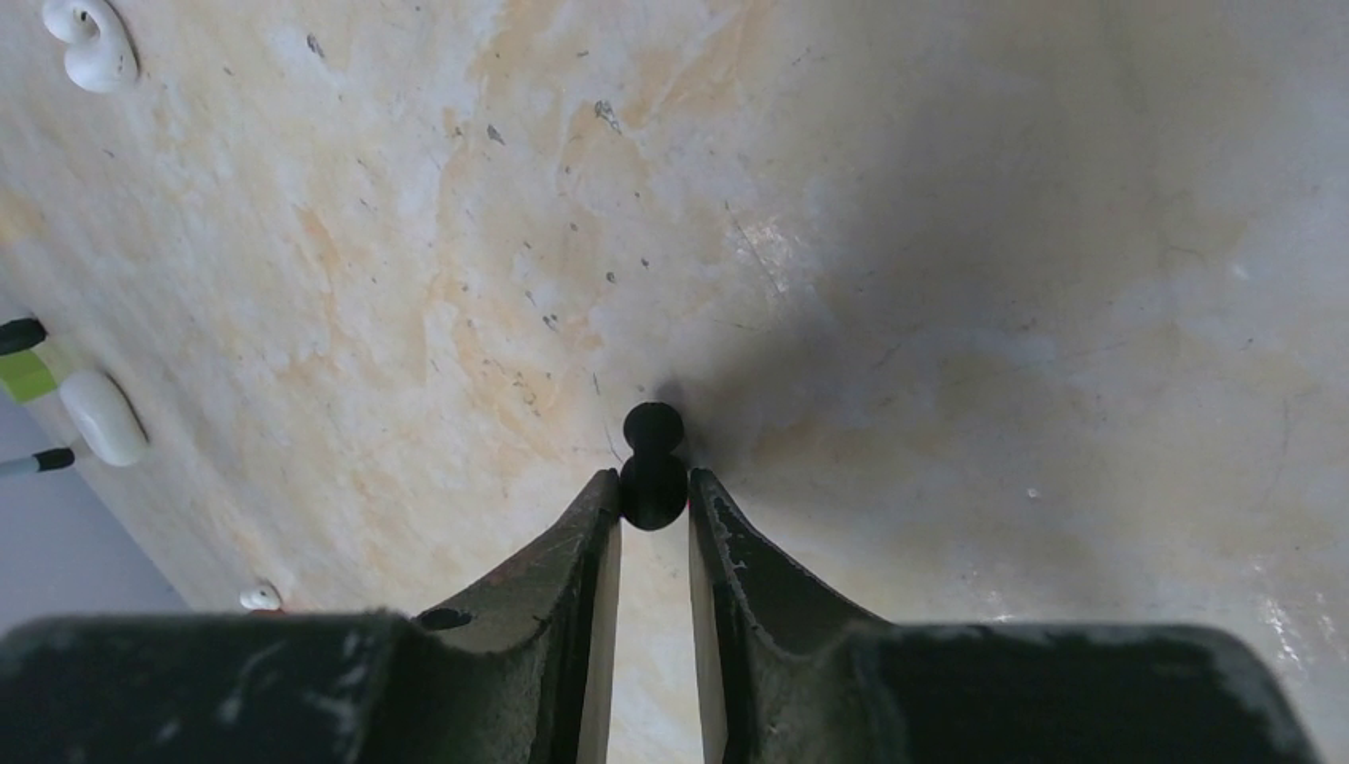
Actual length of the black bud, please. Round it. Reply in plain English.
Answer:
The length of the black bud is about 0.03 m.
The black bud is how far from the camera? Round it. Reply in plain English.
Answer:
The camera is separated from the black bud by 0.14 m.
